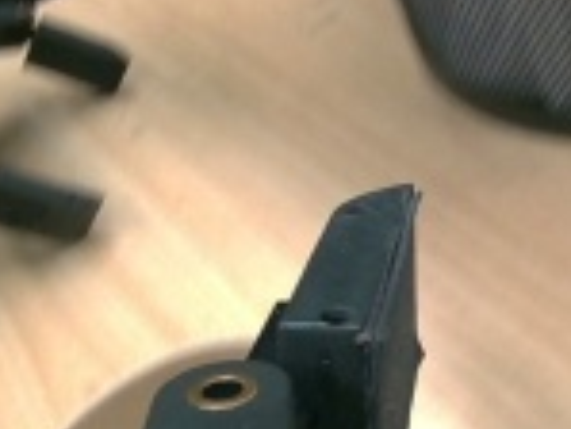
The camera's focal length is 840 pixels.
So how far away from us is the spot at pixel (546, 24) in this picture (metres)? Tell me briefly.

About 0.26 m from the camera.

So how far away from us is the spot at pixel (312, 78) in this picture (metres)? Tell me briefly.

About 0.37 m from the camera.

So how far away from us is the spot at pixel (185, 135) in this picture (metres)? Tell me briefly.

About 0.37 m from the camera.

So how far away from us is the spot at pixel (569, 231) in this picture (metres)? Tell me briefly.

About 0.27 m from the camera.

